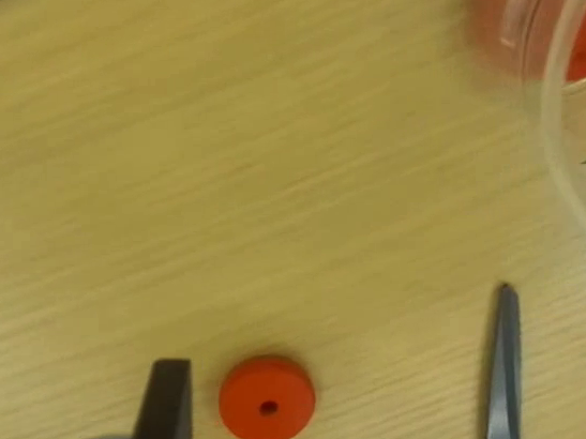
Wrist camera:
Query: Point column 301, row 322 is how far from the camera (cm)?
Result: Maybe 29.6 cm.
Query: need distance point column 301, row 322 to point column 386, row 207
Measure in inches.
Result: Roughly 2.1 in.
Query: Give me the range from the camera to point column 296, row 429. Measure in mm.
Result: 304 mm or so.
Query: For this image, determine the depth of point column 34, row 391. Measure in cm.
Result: Approximately 29.2 cm.
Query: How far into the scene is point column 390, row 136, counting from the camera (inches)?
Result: 10.7 in.
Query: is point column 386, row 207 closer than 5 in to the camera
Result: no
